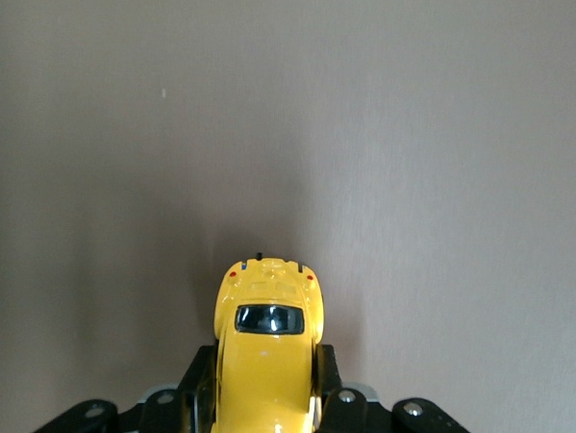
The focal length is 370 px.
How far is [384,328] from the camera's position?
0.551ft

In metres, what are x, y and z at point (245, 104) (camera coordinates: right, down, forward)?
(-0.019, -0.050, 0.168)

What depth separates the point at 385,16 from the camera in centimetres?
16.8

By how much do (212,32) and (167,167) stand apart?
0.064 meters

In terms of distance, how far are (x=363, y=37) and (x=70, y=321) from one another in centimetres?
18.5

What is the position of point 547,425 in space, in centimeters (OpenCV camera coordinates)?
(12.0, 9.6, 16.8)

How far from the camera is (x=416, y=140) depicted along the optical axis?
0.551ft

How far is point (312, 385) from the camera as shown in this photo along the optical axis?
12.9 cm

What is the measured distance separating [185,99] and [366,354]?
0.464ft

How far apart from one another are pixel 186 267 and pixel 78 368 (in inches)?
2.69

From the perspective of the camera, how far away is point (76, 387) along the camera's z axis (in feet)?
0.553

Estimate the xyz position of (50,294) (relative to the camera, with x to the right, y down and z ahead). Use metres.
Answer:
(-0.109, 0.036, 0.168)

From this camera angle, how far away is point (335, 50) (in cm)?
16.8

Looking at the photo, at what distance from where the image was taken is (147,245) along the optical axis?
0.168 m

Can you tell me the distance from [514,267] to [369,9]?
0.440ft

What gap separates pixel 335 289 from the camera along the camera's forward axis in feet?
0.551

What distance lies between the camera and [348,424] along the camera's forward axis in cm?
9.7

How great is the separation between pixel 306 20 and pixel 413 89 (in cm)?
5.7
